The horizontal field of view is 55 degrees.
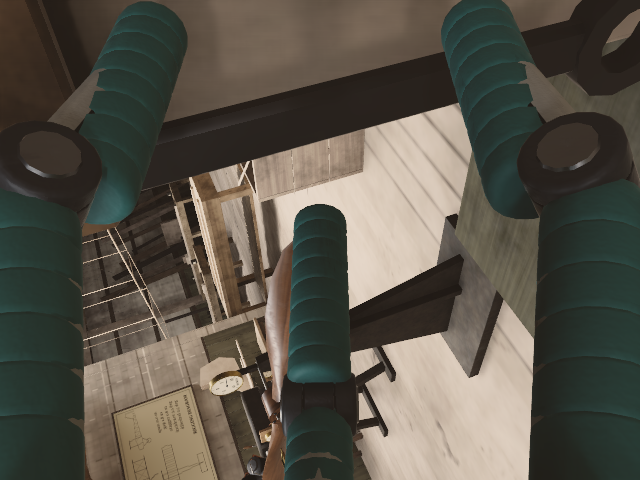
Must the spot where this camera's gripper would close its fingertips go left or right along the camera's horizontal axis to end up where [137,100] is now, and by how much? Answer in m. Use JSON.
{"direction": "left", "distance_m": 0.029}

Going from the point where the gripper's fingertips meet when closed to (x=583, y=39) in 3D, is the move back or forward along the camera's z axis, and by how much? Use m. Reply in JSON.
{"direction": "forward", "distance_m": 0.021}

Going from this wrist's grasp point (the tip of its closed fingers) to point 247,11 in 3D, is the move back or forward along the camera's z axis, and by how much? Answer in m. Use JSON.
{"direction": "forward", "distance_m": 0.028}

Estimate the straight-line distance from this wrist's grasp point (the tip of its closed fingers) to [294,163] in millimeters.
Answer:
3602

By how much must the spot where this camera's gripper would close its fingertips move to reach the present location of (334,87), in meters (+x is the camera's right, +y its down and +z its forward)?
(0.004, -0.011, 0.004)

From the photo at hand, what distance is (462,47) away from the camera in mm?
108

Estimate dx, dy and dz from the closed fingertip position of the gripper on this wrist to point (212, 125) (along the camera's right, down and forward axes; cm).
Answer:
(-2.1, -0.2, -0.2)

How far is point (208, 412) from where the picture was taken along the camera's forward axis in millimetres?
7321

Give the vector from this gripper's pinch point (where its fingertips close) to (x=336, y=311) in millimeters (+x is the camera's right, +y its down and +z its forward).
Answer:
(5, 38, 9)

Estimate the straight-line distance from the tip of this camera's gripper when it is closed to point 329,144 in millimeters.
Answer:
3615

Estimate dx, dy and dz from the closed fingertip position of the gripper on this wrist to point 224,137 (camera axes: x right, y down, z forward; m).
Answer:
(-0.019, 0.001, 0.001)

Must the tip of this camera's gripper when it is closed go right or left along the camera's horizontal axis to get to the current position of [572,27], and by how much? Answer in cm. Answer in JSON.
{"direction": "right", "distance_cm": 6.2}

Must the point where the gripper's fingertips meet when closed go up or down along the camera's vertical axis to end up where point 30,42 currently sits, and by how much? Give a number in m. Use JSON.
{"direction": "up", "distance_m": 0.018}

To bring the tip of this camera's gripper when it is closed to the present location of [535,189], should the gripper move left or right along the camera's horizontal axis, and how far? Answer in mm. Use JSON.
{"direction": "right", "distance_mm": 29}

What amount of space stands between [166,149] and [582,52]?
103mm

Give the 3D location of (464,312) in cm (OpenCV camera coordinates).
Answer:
(71.4, 35.8, 302.1)

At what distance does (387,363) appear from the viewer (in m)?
4.693

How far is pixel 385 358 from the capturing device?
185.93 inches
